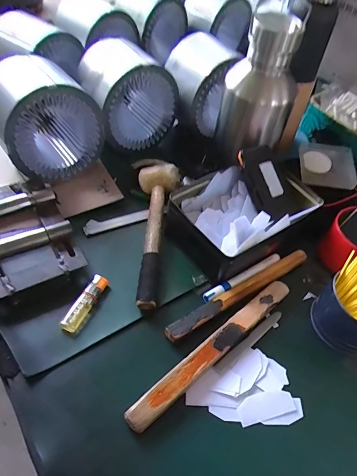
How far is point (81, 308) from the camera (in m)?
0.44
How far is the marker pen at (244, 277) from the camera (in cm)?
49.7
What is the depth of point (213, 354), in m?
0.41
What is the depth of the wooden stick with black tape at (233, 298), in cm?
48.0
